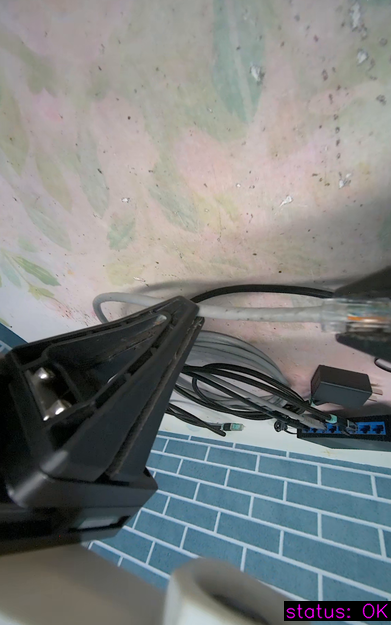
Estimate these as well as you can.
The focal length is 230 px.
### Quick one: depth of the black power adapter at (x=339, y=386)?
about 9.2 inches

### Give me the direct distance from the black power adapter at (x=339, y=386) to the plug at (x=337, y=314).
about 7.5 inches

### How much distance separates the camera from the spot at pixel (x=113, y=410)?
about 3.2 inches

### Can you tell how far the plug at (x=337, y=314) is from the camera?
about 3.3 inches

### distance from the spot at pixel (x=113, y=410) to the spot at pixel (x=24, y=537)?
about 1.8 inches

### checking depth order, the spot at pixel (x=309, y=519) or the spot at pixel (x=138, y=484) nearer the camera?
the spot at pixel (x=138, y=484)

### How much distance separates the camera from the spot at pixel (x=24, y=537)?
about 3.0 inches

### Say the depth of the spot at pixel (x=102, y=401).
about 3.3 inches

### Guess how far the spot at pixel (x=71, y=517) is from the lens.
about 3.4 inches

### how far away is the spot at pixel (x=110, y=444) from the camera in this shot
about 3.3 inches

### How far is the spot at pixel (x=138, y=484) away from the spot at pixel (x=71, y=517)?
about 1.0 inches

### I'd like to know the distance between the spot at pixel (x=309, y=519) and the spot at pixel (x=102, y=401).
about 21.9 inches

